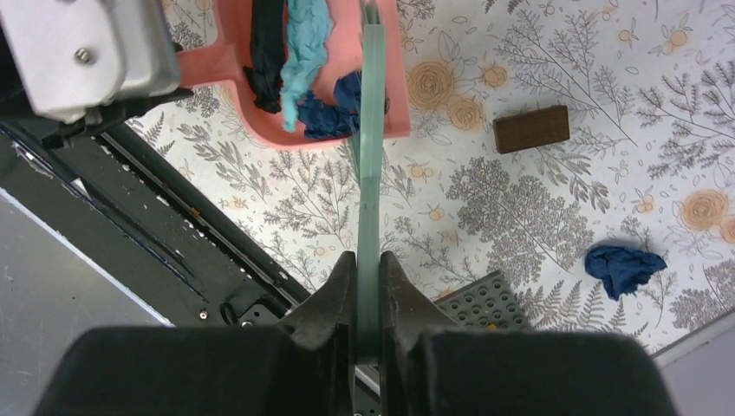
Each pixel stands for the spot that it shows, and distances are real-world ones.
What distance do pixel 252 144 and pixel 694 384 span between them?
537mm

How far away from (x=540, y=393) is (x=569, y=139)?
1.162 ft

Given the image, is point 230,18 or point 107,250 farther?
point 107,250

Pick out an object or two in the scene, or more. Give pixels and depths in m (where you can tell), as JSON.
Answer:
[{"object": "thin green scraper", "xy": [371, 173]}, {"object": "dark blue scrap", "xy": [626, 267], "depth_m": 0.346}]

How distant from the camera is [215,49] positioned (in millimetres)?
267

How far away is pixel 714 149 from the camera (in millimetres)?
327

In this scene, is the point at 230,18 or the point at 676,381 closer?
the point at 230,18

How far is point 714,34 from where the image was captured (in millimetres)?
299

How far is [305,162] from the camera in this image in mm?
362

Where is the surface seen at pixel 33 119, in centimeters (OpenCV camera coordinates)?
(-16.9, -4.7, 18.5)

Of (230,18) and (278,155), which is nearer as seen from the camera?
(230,18)

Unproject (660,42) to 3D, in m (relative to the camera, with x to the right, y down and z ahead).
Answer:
(0.237, -0.139, 0.304)

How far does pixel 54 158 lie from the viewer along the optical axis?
1.253ft

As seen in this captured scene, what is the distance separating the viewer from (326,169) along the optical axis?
0.363 metres

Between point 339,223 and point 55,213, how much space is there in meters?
0.309

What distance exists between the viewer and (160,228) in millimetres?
398

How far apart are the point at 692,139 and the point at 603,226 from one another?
10.3 centimetres

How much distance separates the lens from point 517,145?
326 mm
